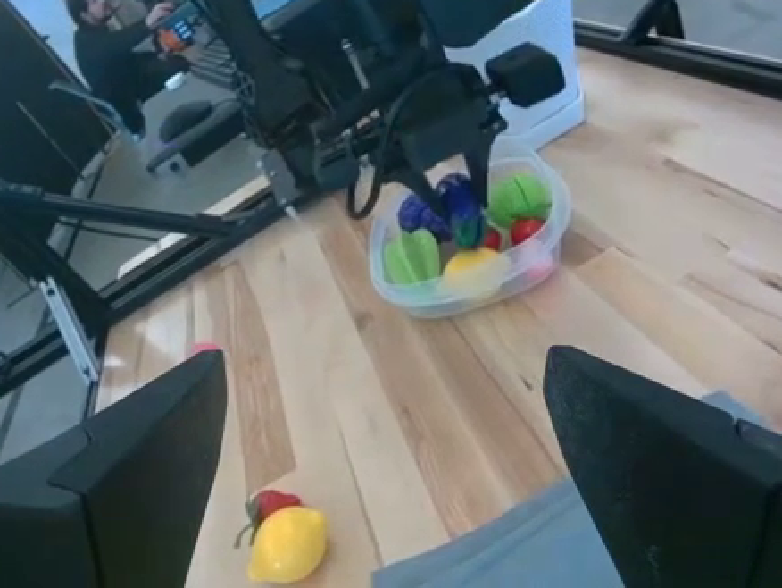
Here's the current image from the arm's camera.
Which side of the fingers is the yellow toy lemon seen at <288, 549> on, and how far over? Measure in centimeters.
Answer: left by 3.8 cm
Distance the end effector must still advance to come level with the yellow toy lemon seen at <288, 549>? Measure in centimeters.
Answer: 17.6 cm
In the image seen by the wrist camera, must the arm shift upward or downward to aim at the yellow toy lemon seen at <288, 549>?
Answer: down
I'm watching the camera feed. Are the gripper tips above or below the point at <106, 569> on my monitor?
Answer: above
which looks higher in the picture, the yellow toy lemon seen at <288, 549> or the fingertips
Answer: the fingertips
